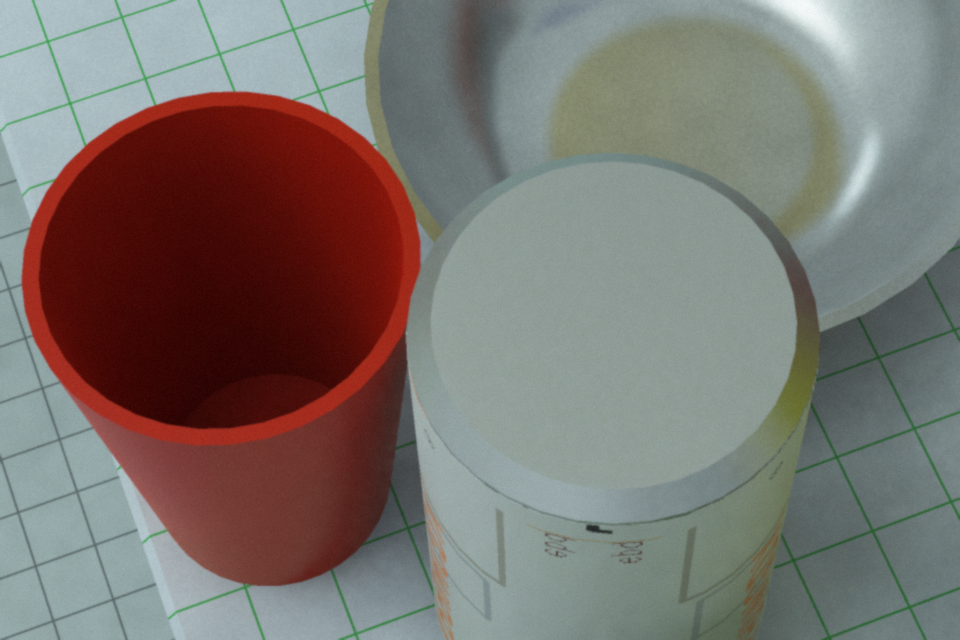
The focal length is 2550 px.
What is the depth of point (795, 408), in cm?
39.9
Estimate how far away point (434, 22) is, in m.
0.549
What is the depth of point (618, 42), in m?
0.565
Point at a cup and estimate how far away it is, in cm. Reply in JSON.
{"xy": [234, 323], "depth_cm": 51.3}
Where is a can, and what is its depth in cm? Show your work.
Location: (608, 404)
Opposite edges: (412, 396), (811, 396)
Size in the image = 811 − 412 = 399 px
Real size ≈ 6.3 cm
Depth = focal length × real size / size in the image = 2550 × 6.3 / 399 = 40.3 cm
